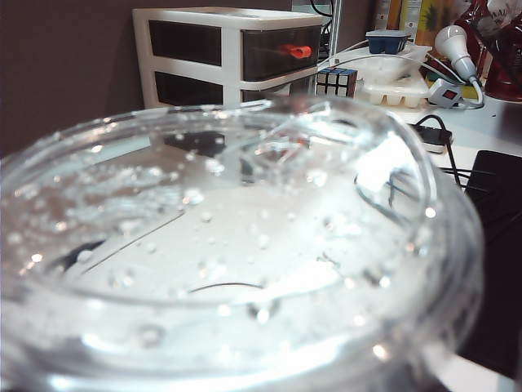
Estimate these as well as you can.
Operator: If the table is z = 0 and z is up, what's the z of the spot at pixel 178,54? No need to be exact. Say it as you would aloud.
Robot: Four inches
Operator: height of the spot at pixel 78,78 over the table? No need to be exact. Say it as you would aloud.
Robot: Three inches
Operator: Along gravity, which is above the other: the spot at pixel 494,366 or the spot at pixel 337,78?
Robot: The spot at pixel 337,78
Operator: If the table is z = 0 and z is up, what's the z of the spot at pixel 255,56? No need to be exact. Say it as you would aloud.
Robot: Five inches
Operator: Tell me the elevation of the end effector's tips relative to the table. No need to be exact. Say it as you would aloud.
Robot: Four inches
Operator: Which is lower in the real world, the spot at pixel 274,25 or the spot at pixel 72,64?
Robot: The spot at pixel 72,64
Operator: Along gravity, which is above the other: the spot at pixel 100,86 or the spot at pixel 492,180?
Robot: The spot at pixel 100,86
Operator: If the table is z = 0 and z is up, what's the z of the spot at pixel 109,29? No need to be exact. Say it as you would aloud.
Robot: Five inches
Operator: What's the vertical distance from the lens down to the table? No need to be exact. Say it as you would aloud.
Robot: Seven inches
